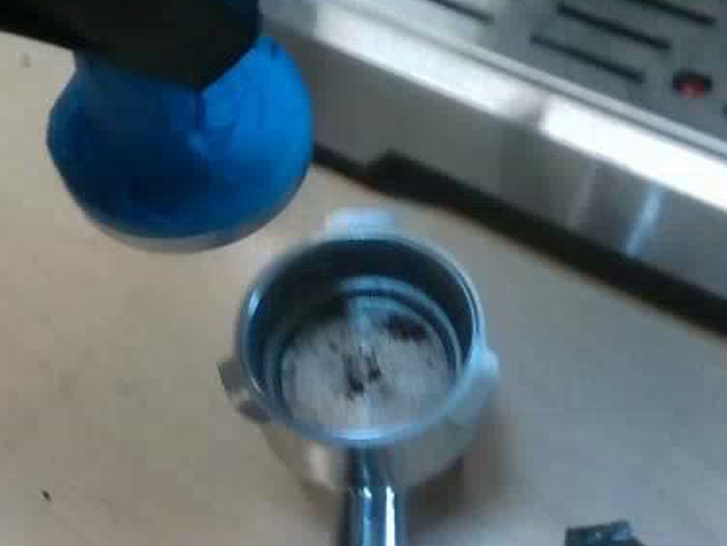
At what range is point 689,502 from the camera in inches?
12.27

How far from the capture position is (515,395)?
33.7cm

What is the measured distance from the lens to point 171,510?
0.321 metres

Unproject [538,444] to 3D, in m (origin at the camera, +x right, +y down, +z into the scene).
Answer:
(0.049, 0.048, 0.326)

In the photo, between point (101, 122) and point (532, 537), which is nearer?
point (101, 122)

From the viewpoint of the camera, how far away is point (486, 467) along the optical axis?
1.059 ft

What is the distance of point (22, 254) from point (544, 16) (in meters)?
0.181

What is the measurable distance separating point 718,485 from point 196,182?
0.175 metres

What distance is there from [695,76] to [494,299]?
0.085 metres

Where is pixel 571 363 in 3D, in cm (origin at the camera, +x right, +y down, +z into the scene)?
(6.1, 2.6, 34.4)

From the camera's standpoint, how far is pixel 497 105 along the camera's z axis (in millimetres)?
338

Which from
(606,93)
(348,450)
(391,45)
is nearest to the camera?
(348,450)

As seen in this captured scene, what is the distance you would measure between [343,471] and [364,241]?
0.188ft

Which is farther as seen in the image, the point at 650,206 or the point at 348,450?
the point at 650,206

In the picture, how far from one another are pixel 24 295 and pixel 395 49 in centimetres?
13.9

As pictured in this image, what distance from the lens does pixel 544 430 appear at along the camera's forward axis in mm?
329

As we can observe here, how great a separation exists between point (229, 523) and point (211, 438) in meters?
0.029

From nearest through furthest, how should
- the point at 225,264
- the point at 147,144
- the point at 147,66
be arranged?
the point at 147,66, the point at 147,144, the point at 225,264

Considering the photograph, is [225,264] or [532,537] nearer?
[532,537]

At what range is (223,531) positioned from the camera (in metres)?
0.315

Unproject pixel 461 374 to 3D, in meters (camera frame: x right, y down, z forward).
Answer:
(0.023, 0.023, 0.271)

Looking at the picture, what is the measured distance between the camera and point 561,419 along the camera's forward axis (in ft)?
1.087

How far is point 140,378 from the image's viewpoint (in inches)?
13.83
